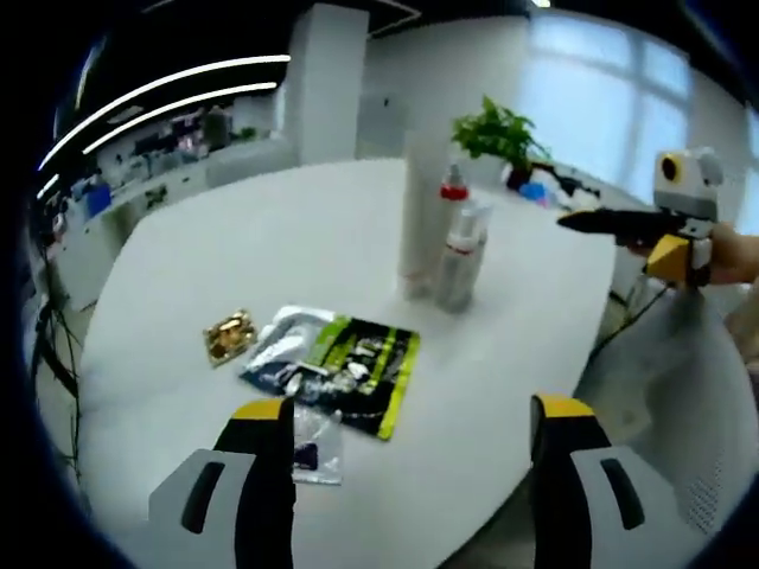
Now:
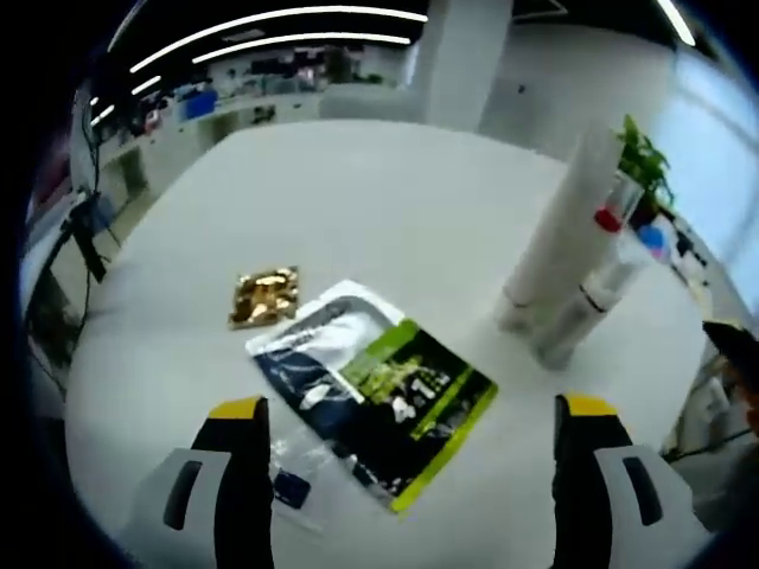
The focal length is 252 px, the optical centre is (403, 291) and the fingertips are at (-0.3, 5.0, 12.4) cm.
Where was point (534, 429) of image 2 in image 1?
[460, 353]
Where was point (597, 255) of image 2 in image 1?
[450, 218]
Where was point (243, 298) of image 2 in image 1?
[214, 344]
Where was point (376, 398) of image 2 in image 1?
[336, 368]
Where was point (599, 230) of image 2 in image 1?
[447, 202]
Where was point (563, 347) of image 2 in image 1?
[458, 293]
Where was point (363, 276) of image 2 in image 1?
[296, 299]
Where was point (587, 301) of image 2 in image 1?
[454, 251]
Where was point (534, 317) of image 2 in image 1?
[430, 281]
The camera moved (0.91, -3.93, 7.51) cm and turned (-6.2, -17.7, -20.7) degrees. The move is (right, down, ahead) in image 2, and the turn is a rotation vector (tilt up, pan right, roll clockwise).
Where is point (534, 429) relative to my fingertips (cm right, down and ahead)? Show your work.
Same point in image 1: (460, 353)
Lens distortion: too large to triangulate
Estimated depth ~ 15.5 cm
Right of the camera ~ 10.1 cm
Down from the camera ~ 10.7 cm
From the fingertips = (right, down, depth) - fingertips = (10.1, 10.7, 15.5) - (-0.3, 5.0, 12.4) = (10.4, 5.7, 3.1) cm
Between the fingers? no
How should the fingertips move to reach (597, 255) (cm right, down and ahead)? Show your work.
Same point in image 1: (450, 218)
Lens distortion: too large to triangulate
Estimated depth ~ 16.0 cm
Right of the camera ~ 15.8 cm
Down from the camera ~ -3.0 cm
From the fingertips = (right, down, depth) - fingertips = (15.8, -3.0, 16.0) - (-0.3, 5.0, 12.4) = (16.1, -8.0, 3.6) cm
Between the fingers? no
